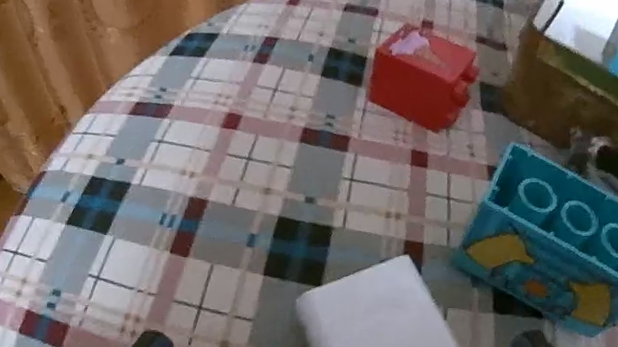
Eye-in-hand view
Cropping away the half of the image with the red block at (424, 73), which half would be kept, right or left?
Left
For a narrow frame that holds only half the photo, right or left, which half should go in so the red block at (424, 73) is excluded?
Left
